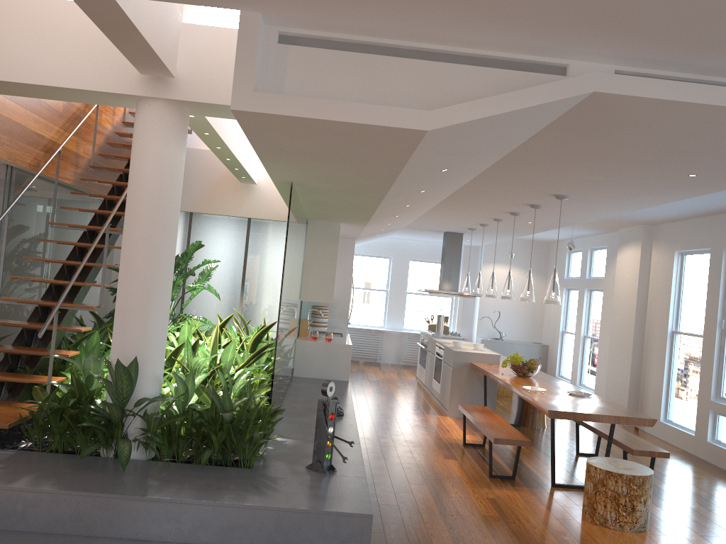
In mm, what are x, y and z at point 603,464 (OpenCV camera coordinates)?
(1777, 1421, 4640)

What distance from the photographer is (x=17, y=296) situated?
5652mm

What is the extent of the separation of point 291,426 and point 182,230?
401 cm

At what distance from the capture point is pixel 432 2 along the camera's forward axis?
251 centimetres

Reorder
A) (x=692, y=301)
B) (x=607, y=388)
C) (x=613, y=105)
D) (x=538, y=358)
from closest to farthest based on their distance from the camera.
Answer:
1. (x=613, y=105)
2. (x=692, y=301)
3. (x=607, y=388)
4. (x=538, y=358)

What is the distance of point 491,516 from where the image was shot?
4475 mm

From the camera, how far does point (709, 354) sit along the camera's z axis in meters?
6.94

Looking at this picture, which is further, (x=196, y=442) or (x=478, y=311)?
(x=478, y=311)

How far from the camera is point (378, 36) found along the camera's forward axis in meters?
2.91

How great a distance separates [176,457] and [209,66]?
2.41 metres

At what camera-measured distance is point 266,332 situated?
6.52 metres

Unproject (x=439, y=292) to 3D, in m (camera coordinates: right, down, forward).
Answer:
(1.20, 0.33, 9.82)

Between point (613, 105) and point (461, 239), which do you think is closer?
point (613, 105)

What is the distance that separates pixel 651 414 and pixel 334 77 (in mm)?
6944

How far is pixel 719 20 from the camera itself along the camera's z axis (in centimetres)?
244

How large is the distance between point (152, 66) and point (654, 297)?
697cm

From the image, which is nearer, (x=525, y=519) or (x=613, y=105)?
(x=613, y=105)

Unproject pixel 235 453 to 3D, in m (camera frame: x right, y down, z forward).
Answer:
(-0.86, 1.22, 4.22)

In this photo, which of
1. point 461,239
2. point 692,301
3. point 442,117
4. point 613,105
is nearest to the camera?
point 442,117

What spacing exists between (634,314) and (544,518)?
476cm

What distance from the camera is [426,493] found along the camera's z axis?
15.9 feet

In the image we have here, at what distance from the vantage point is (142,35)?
319cm

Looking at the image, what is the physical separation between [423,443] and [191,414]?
119 inches
